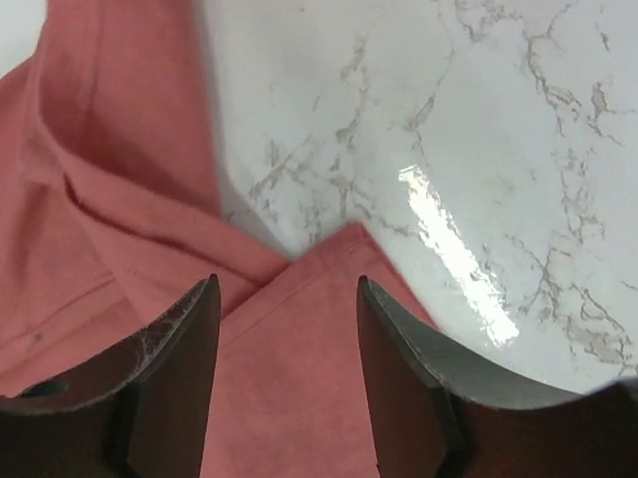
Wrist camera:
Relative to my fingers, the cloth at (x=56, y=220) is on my left.
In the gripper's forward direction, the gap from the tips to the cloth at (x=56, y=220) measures 6.1 centimeters.
